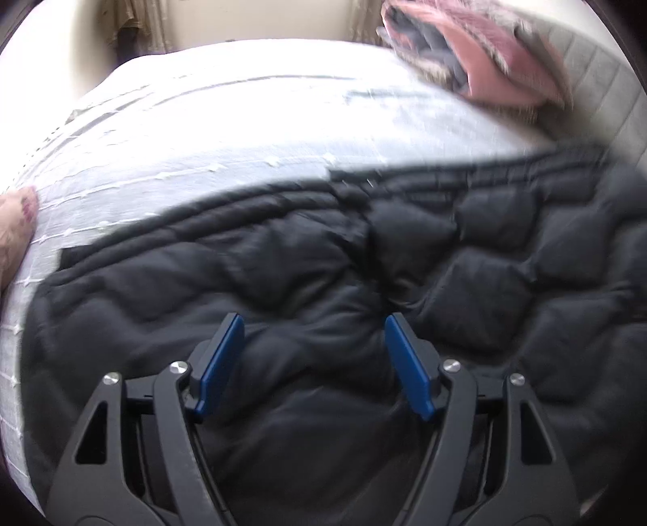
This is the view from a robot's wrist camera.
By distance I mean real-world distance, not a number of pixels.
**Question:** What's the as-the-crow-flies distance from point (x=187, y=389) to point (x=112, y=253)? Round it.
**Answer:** Around 0.14 meters, point to point.

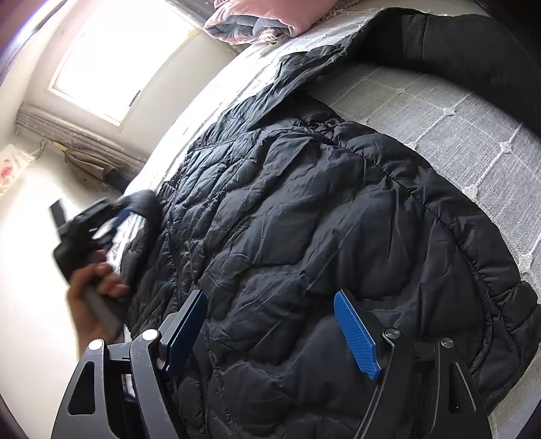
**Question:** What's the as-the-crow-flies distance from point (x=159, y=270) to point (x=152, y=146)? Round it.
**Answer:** Around 2.19 meters, point to point.

